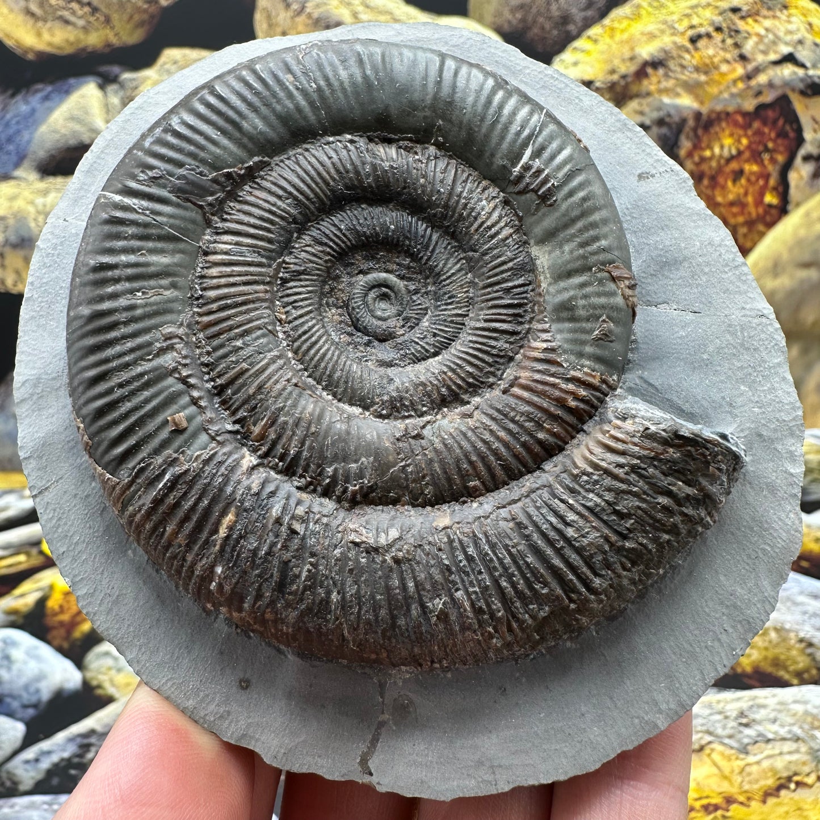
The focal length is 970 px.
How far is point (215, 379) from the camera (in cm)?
11.4
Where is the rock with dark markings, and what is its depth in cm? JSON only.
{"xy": [372, 490], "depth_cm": 11.2}
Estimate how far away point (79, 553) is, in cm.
12.8
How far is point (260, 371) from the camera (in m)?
0.113
